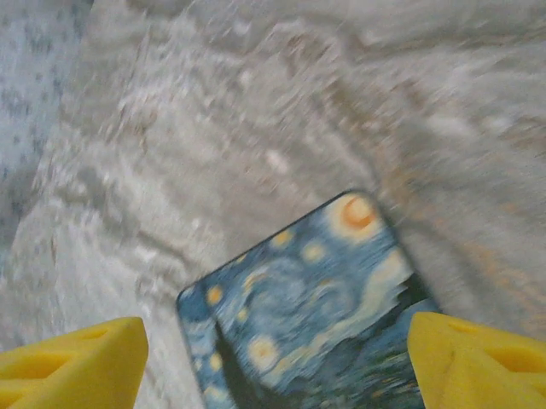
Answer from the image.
The distance between the lens and the spot at (66, 390) is 0.061 meters.
Looking through the camera, the spot at (504, 271) is about 0.232 meters away.
The spot at (334, 377) has a depth from the camera of 0.200 meters.
In camera coordinates, the spot at (355, 279) has a depth of 0.205 meters.
The distance from the camera to the spot at (101, 28) comes out to 0.532 meters.
From the lens, the spot at (170, 166) is about 0.402 meters away.
